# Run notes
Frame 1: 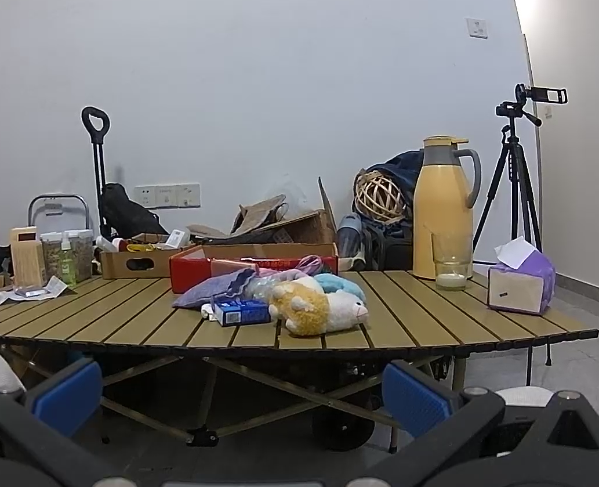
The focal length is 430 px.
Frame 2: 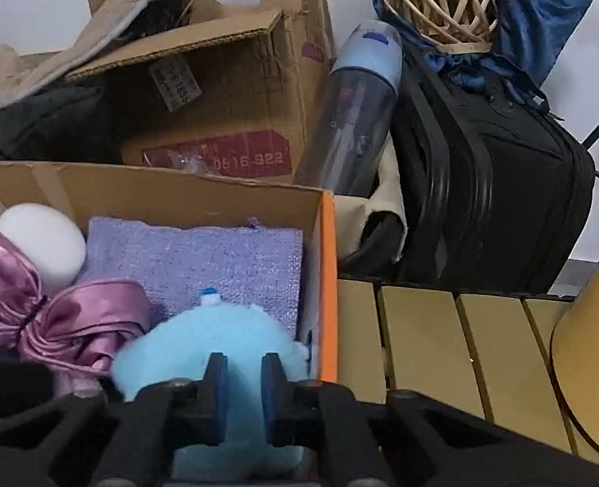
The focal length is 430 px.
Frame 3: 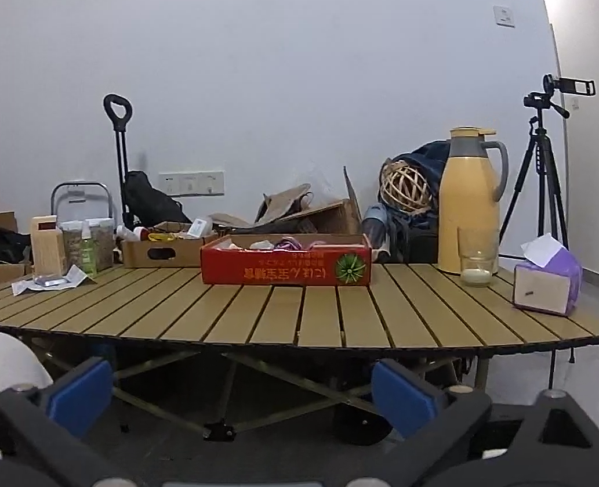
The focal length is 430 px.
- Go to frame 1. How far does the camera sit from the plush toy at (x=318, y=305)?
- Around 0.565 m.
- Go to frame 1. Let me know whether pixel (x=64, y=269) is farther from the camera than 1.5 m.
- No
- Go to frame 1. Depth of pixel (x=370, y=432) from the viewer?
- Its depth is about 1.105 m.
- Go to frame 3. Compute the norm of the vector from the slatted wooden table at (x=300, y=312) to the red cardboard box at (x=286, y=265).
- The distance is about 0.172 m.
